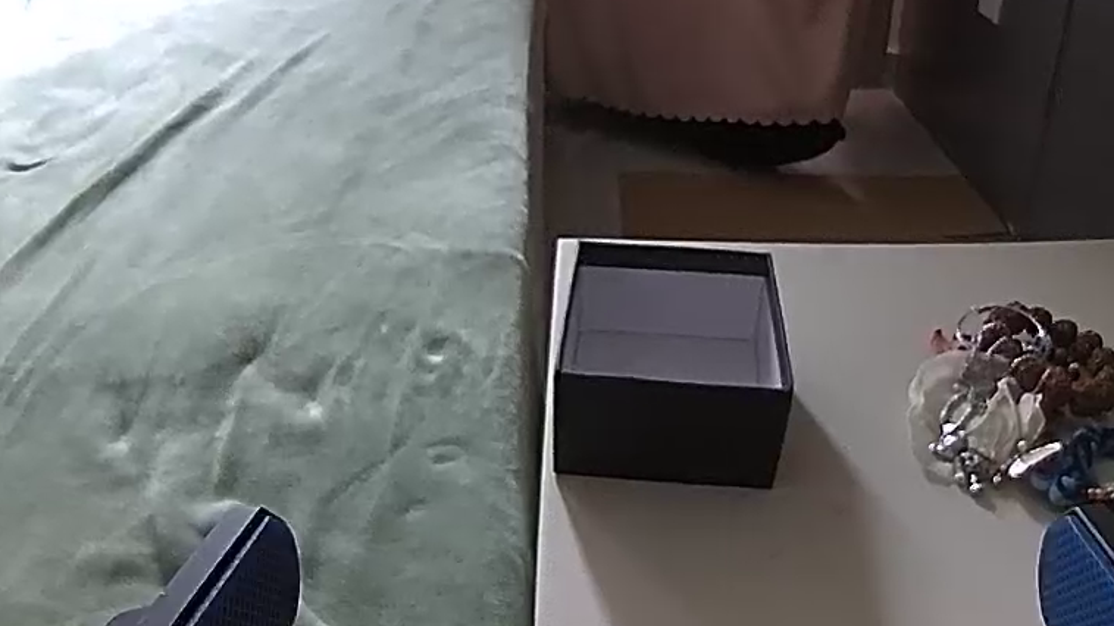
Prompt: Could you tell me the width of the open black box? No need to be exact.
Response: Roughly 11 centimetres.

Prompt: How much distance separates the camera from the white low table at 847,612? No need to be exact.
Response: Roughly 34 centimetres.

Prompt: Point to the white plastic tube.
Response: No white plastic tube in view.

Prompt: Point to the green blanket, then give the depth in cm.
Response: 115,260, 53 centimetres

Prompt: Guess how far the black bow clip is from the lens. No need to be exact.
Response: Not in this picture.

